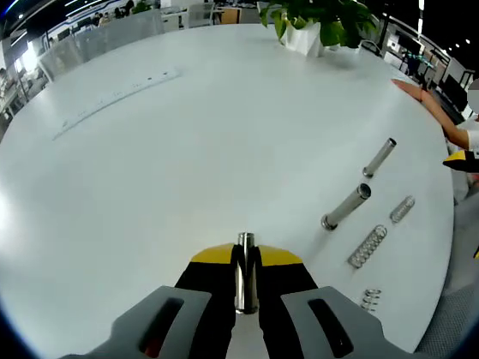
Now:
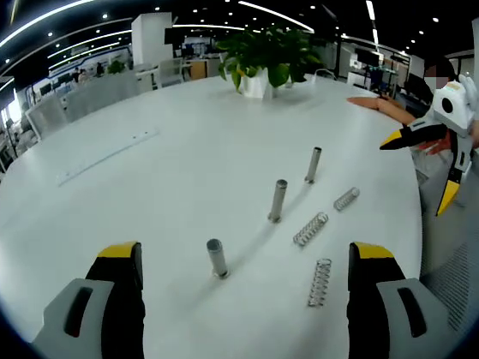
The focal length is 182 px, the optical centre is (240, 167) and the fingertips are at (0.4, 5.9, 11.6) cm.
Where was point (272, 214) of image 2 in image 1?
[330, 219]
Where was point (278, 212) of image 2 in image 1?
[340, 219]
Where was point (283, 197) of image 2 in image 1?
[356, 205]
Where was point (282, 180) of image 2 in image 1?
[364, 185]
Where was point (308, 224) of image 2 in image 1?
[366, 240]
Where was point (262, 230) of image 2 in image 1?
[315, 237]
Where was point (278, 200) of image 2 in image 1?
[349, 208]
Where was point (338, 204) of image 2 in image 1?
[395, 216]
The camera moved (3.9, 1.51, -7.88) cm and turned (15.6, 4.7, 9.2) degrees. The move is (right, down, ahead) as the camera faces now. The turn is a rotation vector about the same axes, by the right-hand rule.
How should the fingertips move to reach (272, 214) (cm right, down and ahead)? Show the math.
Same point in image 1: (330, 219)
Lens distortion: too large to triangulate
Depth ≈ 20.7 cm
Right of the camera ≈ 3.8 cm
Down from the camera ≈ 5.5 cm
Offset = (right, down, depth) − fingertips = (3.8, 5.5, 20.7) − (0.4, 5.9, 11.6) = (3.4, -0.4, 9.1) cm
Between the fingers? no
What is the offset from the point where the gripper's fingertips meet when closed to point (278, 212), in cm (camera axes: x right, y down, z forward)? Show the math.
Same point in image 1: (340, 219)
Lens distortion: too large to triangulate
Depth ≈ 20.4 cm
Right of the camera ≈ 4.4 cm
Down from the camera ≈ 5.1 cm
Offset = (right, down, depth) − fingertips = (4.4, 5.1, 20.4) − (0.4, 5.9, 11.6) = (4.0, -0.8, 8.8) cm
Between the fingers? no
